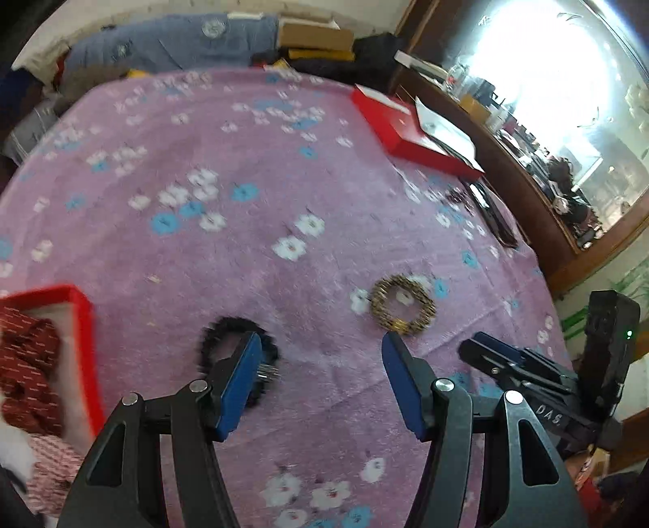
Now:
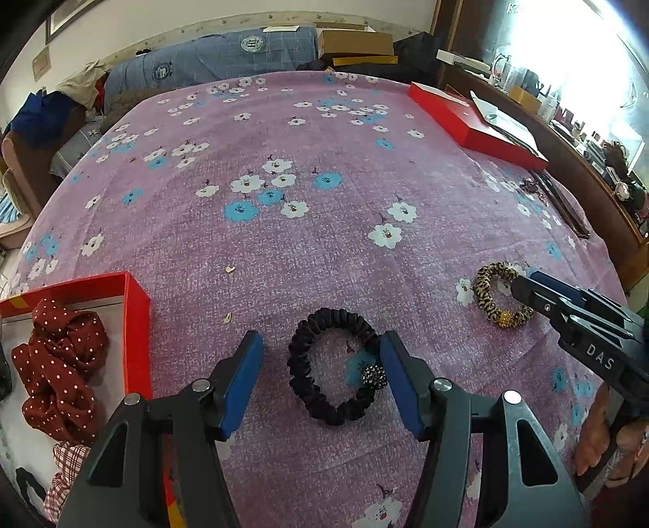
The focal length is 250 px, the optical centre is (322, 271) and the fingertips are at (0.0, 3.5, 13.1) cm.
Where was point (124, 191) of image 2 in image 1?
[68, 196]
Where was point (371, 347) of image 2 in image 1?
[266, 348]
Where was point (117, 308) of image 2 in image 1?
[66, 314]
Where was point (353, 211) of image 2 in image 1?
[262, 224]
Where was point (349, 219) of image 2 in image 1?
[258, 232]
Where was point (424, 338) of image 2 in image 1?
[314, 342]
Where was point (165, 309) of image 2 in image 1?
[103, 313]
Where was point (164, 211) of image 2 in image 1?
[101, 220]
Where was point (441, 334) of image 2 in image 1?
[331, 338]
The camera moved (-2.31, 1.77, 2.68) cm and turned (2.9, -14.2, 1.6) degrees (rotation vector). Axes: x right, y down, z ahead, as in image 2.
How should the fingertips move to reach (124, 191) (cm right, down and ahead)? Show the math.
In image 1: (68, 196)
Lens distortion: too large to triangulate
Estimated depth ≈ 18.1 cm
Right of the camera ≈ -19.8 cm
Down from the camera ≈ -7.9 cm
Offset = (right, down, depth) - fingertips = (-19.8, -7.9, 18.1) - (0.0, 3.5, 13.1) = (-19.8, -11.4, 5.0) cm
Would the fingertips close on that exact spot? no
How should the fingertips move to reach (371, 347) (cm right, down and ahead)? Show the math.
In image 1: (266, 348)
Lens distortion: too large to triangulate
Estimated depth ≈ 12.6 cm
Right of the camera ≈ 2.6 cm
Down from the camera ≈ 4.0 cm
Offset = (right, down, depth) - fingertips = (2.6, 4.0, 12.6) - (0.0, 3.5, 13.1) = (2.6, 0.5, -0.5) cm
Would the fingertips close on that exact spot? maybe
